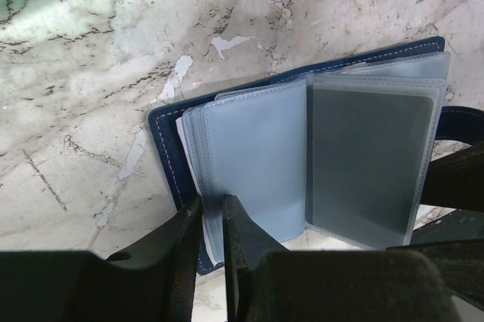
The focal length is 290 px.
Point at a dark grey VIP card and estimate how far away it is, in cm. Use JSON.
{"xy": [371, 125], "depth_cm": 13.0}
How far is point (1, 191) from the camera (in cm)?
12.0
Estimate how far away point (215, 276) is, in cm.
18.2
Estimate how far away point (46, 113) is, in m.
0.115
